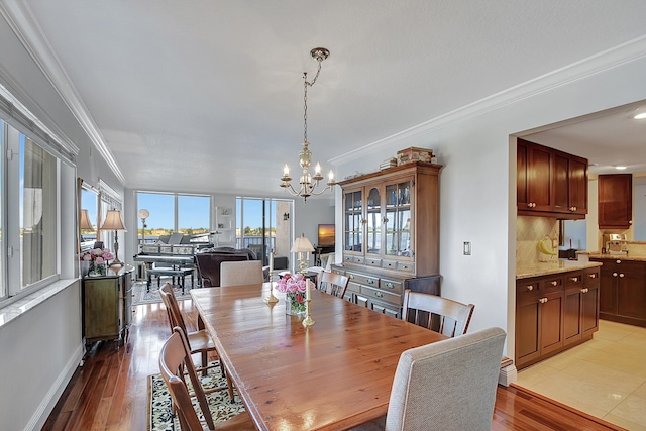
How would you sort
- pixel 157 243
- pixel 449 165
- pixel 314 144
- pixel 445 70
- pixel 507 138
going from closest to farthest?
pixel 445 70
pixel 507 138
pixel 449 165
pixel 314 144
pixel 157 243

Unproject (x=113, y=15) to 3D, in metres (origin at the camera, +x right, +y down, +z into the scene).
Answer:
(-1.12, -1.07, 1.66)

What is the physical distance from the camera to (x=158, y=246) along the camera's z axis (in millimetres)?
6969

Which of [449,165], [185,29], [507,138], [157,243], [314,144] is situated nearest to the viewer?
[185,29]

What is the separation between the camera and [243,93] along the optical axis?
2.62 meters

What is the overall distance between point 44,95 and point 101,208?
3.20 meters

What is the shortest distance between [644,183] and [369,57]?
6.21 meters

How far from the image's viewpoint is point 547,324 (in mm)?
3039

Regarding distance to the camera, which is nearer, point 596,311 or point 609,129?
point 609,129

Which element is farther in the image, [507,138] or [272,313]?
[507,138]

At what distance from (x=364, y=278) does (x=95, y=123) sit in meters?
3.44

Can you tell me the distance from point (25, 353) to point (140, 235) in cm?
697

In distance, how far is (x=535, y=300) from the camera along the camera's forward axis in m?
2.89

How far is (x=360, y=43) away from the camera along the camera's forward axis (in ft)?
6.31

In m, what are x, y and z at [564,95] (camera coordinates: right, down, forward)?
(1.77, -0.88, 2.28)

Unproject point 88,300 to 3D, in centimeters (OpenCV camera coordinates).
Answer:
(-242, 88, 321)

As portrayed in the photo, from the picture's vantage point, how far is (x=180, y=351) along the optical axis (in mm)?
1172

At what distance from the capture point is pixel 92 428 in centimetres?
206

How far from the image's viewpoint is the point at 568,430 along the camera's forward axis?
2.05 metres

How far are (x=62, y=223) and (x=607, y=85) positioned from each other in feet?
14.8

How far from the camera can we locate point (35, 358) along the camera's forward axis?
202 centimetres

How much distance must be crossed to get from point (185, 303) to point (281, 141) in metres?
3.46

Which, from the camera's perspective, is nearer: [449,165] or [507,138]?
[507,138]
